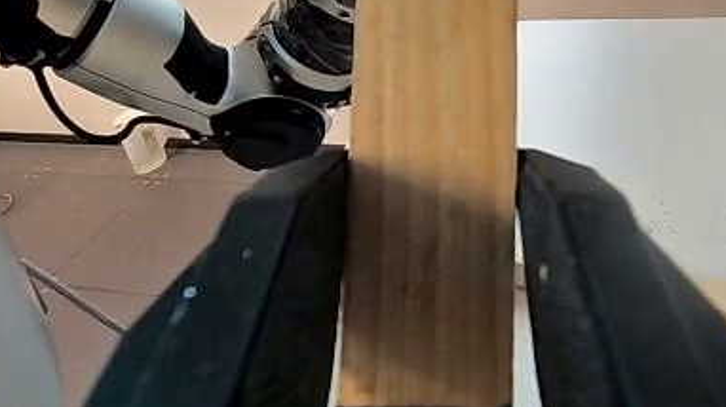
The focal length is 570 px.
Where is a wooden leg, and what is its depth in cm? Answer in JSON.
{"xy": [424, 392], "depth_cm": 9.1}
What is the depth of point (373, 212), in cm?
9.6
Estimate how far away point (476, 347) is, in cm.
9.2
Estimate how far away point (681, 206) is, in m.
0.473
